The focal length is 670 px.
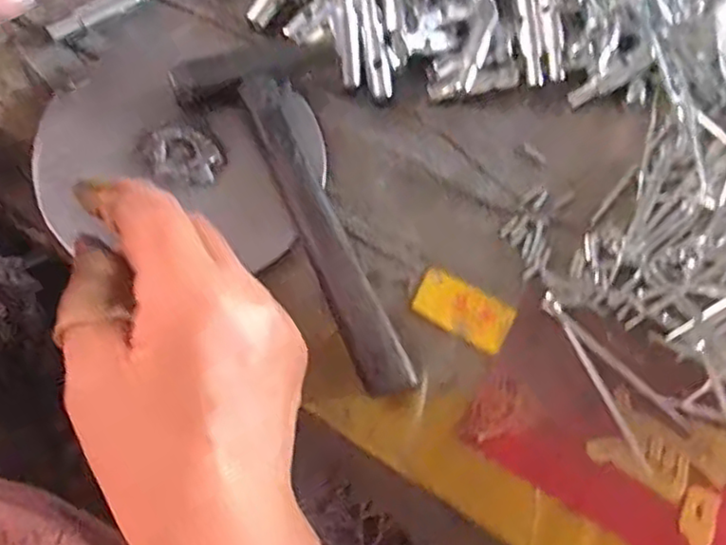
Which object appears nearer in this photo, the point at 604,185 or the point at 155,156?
the point at 155,156

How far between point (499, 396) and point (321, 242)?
106 millimetres

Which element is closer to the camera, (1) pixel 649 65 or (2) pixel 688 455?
(2) pixel 688 455

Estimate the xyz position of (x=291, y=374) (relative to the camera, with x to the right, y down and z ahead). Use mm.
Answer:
(-26, 38, 247)

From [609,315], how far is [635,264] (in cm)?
3.1

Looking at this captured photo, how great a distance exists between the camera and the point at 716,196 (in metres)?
0.34

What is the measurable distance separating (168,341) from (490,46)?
233mm

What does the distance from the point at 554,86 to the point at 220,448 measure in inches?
10.26

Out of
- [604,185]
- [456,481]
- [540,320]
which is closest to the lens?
[456,481]

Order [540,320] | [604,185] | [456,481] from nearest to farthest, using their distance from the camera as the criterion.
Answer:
[456,481] → [540,320] → [604,185]

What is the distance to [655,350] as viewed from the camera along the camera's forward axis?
1.039ft

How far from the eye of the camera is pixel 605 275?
0.33m

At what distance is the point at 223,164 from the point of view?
30.7 centimetres

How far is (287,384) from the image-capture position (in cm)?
24.1

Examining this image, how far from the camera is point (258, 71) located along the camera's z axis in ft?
1.06

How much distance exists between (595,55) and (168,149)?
0.23 meters

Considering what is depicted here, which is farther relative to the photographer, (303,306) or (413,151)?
(413,151)

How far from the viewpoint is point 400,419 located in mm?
287

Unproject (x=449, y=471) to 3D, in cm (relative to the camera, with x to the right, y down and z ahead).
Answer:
(3.7, 8.4, 28.3)

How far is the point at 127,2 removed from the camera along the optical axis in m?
0.34

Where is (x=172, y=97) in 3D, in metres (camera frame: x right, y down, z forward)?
(-0.088, -0.081, 0.311)

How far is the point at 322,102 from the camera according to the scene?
33.3 centimetres

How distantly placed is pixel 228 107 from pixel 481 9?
14.4 centimetres
